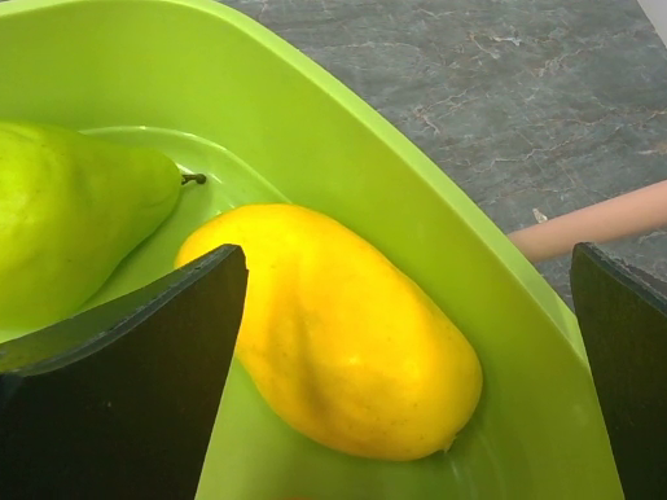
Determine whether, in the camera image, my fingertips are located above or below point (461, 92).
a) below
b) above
a) below
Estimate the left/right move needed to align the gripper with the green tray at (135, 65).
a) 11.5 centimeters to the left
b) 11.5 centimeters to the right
a) 11.5 centimeters to the left
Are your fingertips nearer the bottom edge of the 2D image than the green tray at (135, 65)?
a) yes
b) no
a) yes
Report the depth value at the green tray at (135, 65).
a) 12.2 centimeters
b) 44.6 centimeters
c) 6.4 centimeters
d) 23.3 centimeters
d) 23.3 centimeters
